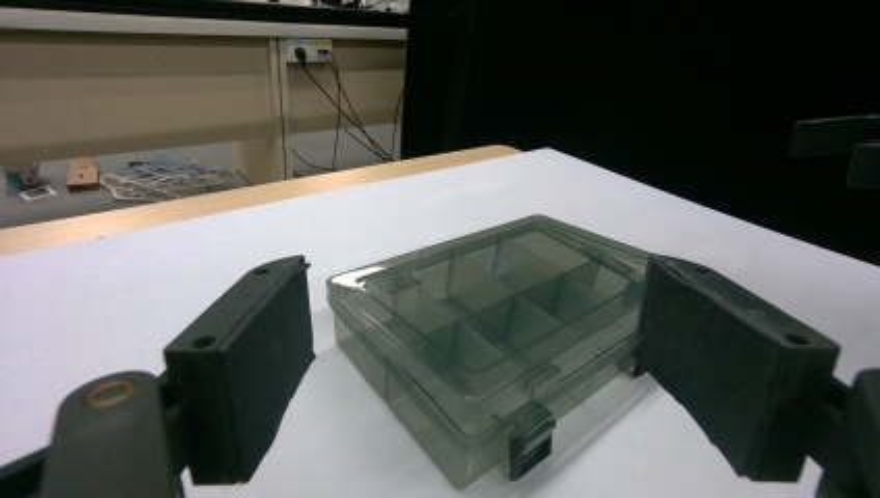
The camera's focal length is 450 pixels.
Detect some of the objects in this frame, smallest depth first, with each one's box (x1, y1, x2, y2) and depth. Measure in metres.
clear plastic compartment box: [328, 216, 648, 488]; 0.245 m
white power outlet: [286, 39, 332, 64]; 1.661 m
white cable bundle: [100, 160, 228, 201]; 2.017 m

